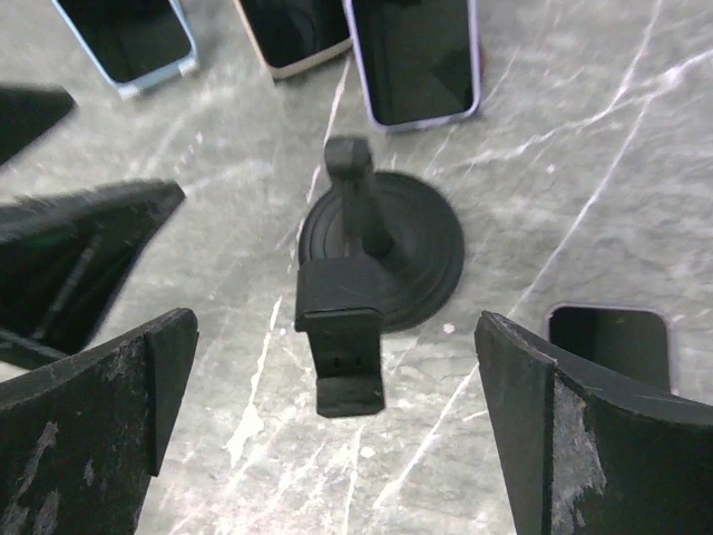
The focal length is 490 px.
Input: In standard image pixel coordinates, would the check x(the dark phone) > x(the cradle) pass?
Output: yes
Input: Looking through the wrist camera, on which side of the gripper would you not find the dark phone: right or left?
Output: left
